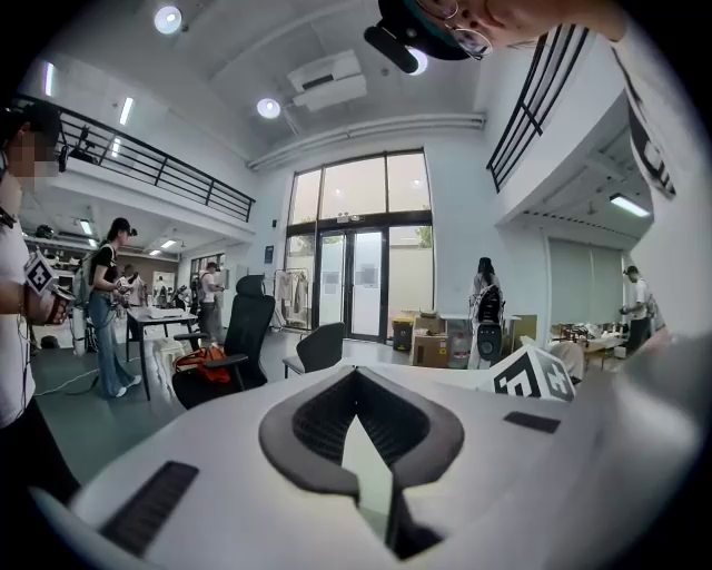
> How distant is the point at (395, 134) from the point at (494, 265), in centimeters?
Approx. 354.5 cm.
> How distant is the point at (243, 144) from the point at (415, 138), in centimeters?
Approx. 453.8 cm.
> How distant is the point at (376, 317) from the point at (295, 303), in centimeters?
Approx. 168.1 cm.
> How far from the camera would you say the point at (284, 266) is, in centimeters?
Approx. 401.9 cm.
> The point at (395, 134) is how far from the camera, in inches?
Approx. 120.4 in.
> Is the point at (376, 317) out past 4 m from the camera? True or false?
False.
